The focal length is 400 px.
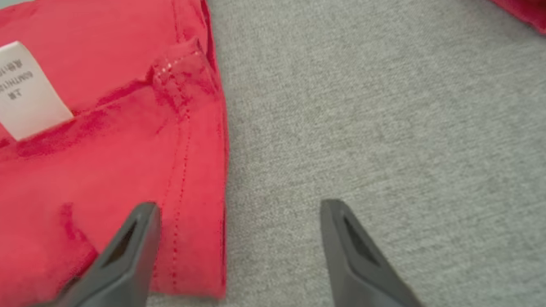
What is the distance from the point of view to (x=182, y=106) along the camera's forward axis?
0.147m

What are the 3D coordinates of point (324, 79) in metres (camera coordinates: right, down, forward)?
(0.020, -0.029, 0.163)

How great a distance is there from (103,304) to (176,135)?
0.081m

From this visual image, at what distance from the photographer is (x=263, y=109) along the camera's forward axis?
0.516 ft

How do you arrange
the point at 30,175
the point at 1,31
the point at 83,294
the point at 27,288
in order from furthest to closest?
the point at 1,31 → the point at 30,175 → the point at 27,288 → the point at 83,294

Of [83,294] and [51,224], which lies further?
[51,224]

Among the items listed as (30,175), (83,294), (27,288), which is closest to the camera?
(83,294)

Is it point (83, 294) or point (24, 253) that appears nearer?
point (83, 294)

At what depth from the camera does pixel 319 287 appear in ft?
0.368

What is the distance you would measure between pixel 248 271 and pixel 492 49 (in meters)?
0.119

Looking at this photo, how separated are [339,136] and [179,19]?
104mm

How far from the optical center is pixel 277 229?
4.92 inches

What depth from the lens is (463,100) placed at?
0.145 meters

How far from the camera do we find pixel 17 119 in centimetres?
14.4

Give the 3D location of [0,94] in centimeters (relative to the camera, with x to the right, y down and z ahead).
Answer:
(-9.8, -2.2, 13.5)

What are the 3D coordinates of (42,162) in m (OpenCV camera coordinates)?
(-0.093, 0.003, 0.153)

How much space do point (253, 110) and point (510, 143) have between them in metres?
0.085

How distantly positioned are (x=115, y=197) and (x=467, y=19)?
15.1 centimetres

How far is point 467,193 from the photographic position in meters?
0.124

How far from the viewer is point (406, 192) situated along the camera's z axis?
12.7 cm

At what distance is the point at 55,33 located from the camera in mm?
224

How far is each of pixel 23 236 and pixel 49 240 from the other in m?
0.012
